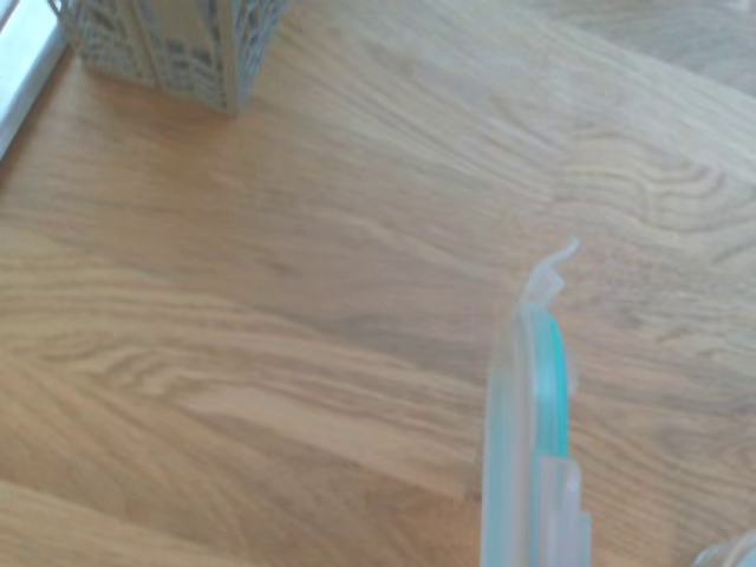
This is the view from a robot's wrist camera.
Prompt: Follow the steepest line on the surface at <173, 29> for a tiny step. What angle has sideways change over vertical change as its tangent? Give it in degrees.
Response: 4°

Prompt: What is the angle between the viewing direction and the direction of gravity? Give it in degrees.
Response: 17°

